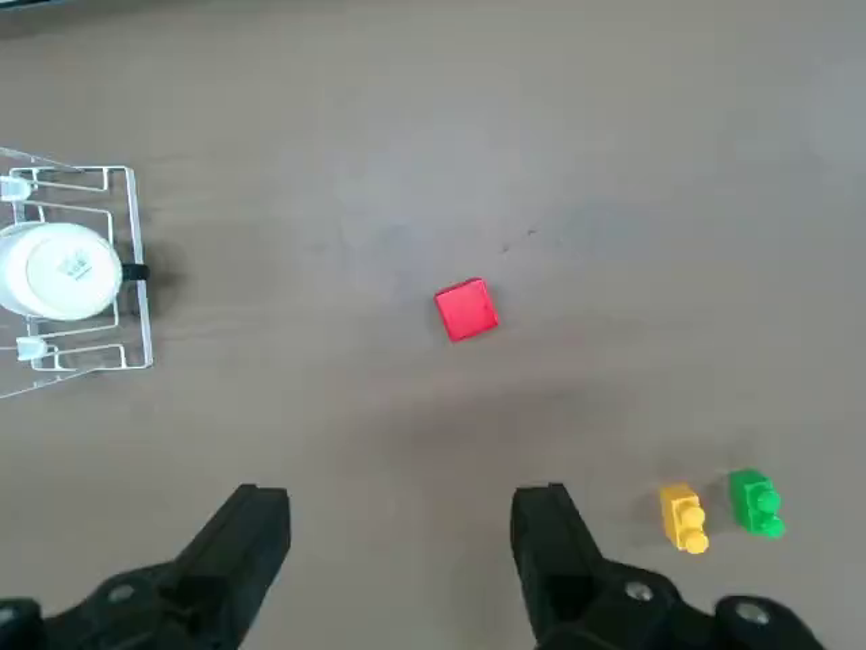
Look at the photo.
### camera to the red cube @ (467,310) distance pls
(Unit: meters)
0.548

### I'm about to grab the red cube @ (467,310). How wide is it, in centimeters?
5.5

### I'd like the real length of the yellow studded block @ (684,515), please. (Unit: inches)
3.0

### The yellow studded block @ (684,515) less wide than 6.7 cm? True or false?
true

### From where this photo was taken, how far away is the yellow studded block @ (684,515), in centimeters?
58.8

